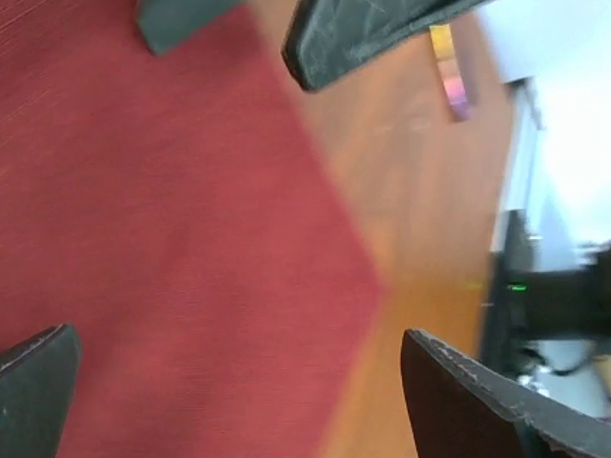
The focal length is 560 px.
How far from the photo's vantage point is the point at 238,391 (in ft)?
0.748

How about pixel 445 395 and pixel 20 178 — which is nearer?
pixel 445 395

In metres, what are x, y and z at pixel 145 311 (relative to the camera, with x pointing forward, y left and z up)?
(0.197, 0.058, -0.030)

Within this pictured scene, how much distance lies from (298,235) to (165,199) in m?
0.086

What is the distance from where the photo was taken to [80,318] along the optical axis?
176 millimetres

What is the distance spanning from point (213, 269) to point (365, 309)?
0.126m

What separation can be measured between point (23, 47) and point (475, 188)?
1.365ft

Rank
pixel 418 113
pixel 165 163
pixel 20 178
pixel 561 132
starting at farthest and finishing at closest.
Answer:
pixel 561 132 → pixel 418 113 → pixel 165 163 → pixel 20 178

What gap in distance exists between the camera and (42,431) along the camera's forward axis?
0.119 metres

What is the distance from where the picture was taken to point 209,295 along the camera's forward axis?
0.732 feet

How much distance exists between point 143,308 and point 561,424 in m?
0.147

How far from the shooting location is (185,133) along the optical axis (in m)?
0.225

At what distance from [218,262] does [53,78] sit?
94 millimetres

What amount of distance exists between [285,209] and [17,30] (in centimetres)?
14.2

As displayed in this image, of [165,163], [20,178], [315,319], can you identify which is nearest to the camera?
[20,178]

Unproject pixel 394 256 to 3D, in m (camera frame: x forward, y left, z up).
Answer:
(0.364, -0.057, -0.018)

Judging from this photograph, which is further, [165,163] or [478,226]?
[478,226]

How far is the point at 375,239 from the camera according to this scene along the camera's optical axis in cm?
34.6

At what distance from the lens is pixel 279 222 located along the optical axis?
0.881 ft

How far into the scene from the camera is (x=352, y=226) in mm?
325

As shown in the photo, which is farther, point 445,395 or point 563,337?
point 563,337

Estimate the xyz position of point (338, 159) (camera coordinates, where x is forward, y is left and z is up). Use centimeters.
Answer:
(32.2, -1.8, 3.9)

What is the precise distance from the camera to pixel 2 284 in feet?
0.514
